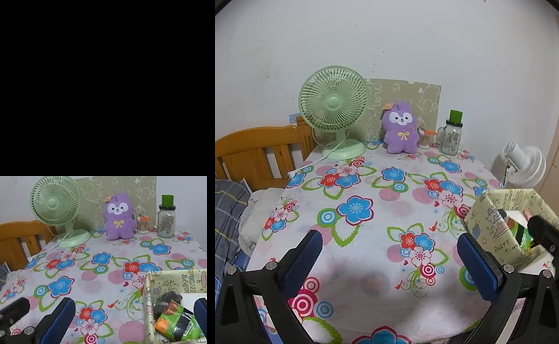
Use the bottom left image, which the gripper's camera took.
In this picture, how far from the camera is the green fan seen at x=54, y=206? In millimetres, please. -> around 516 millimetres
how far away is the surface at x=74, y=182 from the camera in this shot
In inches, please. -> around 19.5 inches
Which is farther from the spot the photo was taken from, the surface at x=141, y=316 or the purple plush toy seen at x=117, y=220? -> the purple plush toy seen at x=117, y=220
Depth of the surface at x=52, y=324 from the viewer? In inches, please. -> around 3.2 inches
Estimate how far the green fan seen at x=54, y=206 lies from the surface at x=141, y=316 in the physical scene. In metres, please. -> around 0.474 metres
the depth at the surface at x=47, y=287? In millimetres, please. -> around 430 millimetres
